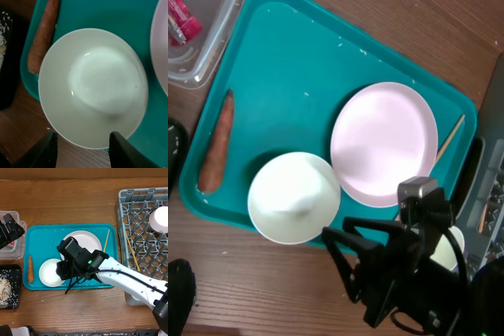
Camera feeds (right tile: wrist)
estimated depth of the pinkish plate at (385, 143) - 47 centimetres
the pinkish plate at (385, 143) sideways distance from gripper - 7 centimetres to the right
